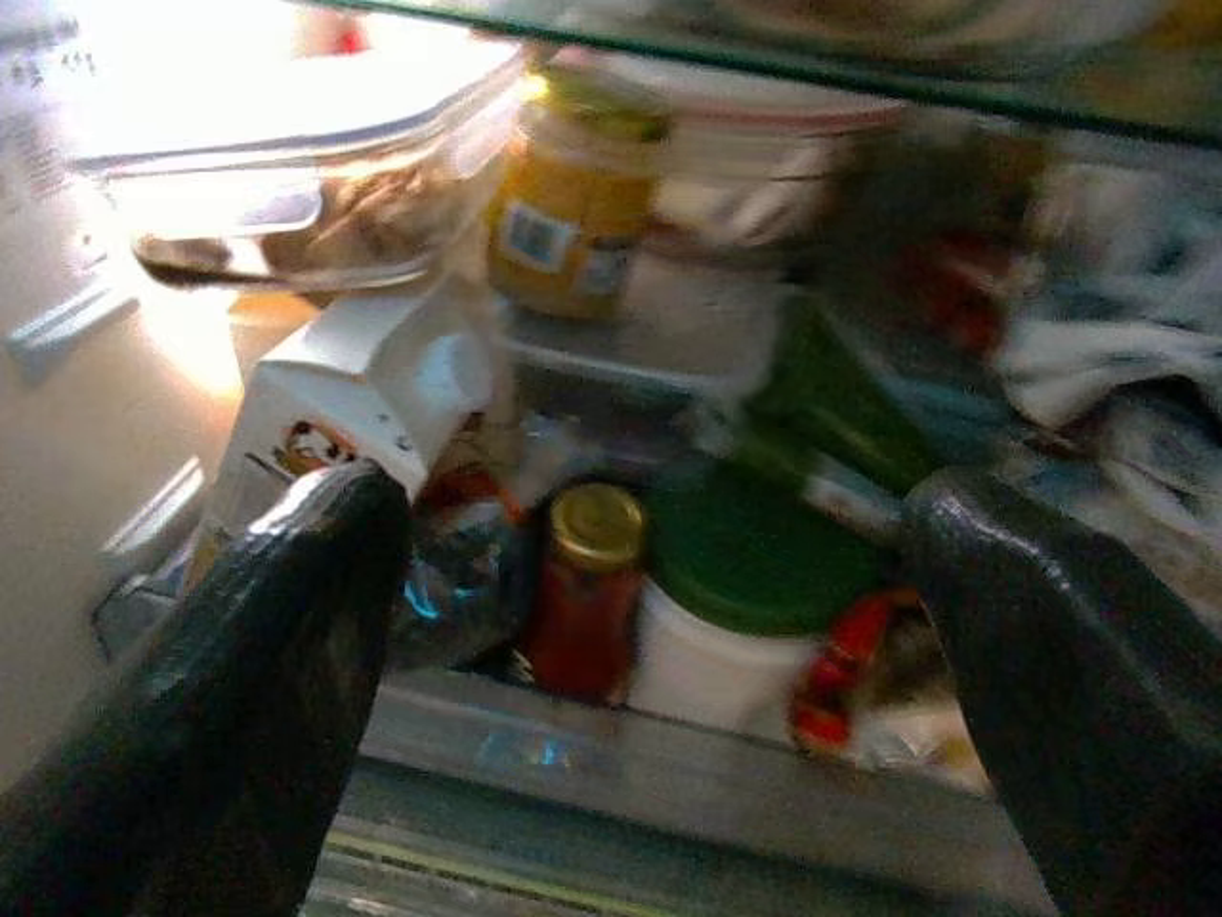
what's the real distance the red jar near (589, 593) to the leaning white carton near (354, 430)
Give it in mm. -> 108 mm
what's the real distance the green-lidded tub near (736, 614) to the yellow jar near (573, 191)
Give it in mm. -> 174 mm
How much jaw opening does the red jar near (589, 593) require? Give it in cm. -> 4.0 cm
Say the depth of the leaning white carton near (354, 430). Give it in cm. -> 26.2 cm
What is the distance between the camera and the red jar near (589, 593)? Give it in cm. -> 30.2 cm
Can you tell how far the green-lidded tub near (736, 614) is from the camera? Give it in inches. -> 11.7 in
